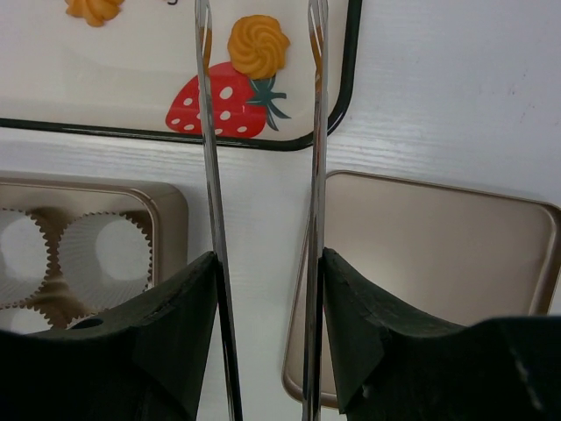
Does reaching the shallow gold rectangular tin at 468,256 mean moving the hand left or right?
right
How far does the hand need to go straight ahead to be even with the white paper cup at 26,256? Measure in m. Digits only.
0.067
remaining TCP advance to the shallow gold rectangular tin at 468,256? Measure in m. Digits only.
0.059
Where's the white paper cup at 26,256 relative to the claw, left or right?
left
